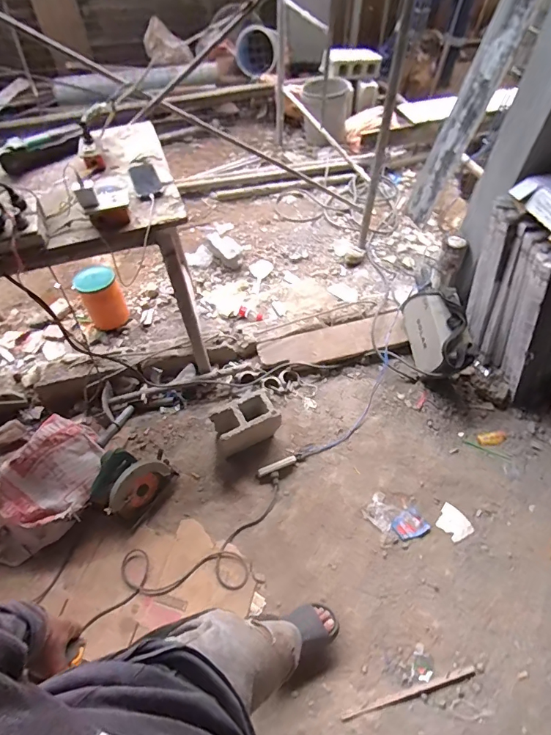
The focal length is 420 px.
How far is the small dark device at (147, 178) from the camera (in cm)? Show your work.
Endpoints: (135, 163), (147, 199)
True size ≈ 10.9 cm
Apparent size = sqrt((147 - 135)^2 + (199 - 163)^2) = 38 px
Depth = focal length * true size / apparent size = 420 * 10.9 / 38 = 120.5 cm
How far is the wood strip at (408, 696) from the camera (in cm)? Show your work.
Endpoints: (340, 719), (475, 669)
True size ≈ 40.0 cm
Apparent size = sqrt((475 - 340)^2 + (719 - 669)^2) = 144 px
Depth = focal length * true size / apparent size = 420 * 40.0 / 144 = 116.7 cm
